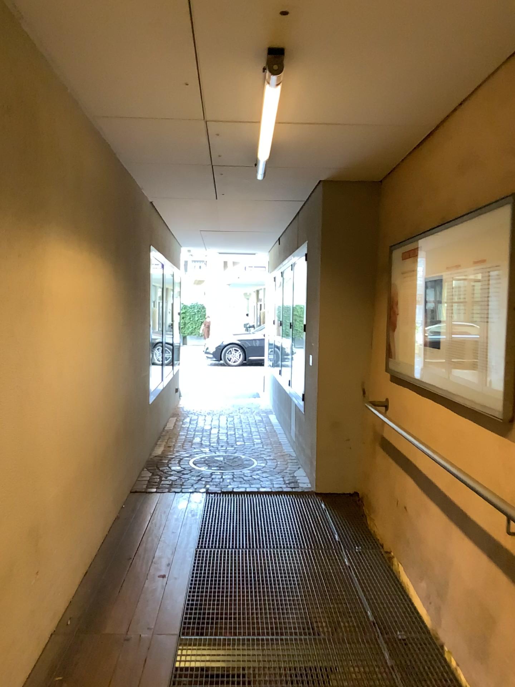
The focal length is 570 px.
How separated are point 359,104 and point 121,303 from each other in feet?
7.22

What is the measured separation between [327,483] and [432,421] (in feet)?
5.99

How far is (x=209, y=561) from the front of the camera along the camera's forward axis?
135 inches

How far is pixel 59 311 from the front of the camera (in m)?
2.68

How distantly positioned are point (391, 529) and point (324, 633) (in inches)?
45.3

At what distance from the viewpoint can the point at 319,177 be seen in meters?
4.58

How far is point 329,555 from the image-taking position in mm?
3559

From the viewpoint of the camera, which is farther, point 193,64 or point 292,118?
point 292,118

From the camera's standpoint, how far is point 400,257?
3.87 metres

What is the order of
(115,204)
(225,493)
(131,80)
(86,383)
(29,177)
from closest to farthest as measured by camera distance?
(29,177) < (131,80) < (86,383) < (115,204) < (225,493)

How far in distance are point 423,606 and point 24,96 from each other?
9.72 ft

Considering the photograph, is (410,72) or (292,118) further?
(292,118)

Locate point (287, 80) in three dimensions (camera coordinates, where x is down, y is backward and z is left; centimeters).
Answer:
(-117, -257, -13)

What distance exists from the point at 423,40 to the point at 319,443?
3.24 meters

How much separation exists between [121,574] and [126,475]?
1.31m

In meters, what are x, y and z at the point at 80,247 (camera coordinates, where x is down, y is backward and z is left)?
(-0.50, -3.06, 0.95)

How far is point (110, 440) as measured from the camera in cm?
385

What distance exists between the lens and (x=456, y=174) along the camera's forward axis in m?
2.91

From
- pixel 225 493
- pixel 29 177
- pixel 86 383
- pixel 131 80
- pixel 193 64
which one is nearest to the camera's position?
pixel 29 177

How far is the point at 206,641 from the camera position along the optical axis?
2.64 m

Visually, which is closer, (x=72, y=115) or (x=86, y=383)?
(x=72, y=115)

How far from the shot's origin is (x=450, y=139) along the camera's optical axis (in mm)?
3035

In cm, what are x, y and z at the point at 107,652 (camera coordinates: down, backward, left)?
(137, -252, 67)
